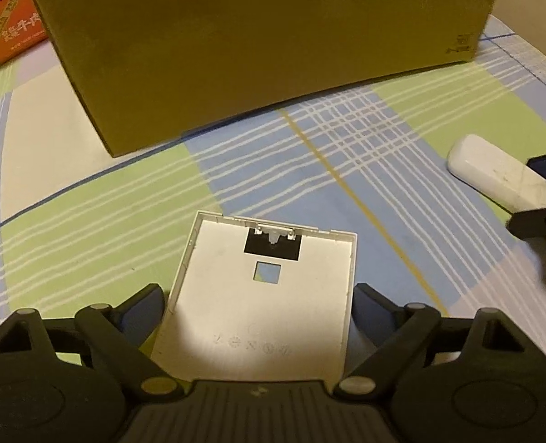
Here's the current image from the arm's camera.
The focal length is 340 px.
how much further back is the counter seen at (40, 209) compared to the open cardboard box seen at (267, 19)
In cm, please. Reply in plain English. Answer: Estimated 2.5 centimeters.
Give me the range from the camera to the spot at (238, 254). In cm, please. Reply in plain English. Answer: The camera is 17.4 centimeters from the spot at (238, 254).
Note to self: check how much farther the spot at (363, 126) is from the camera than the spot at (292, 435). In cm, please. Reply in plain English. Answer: By about 17.4 centimeters.
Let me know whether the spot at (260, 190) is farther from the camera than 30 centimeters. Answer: no
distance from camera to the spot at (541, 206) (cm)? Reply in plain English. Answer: 16.6 centimeters or so.
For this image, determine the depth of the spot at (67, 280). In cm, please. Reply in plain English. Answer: Looks like 16.5 centimeters.
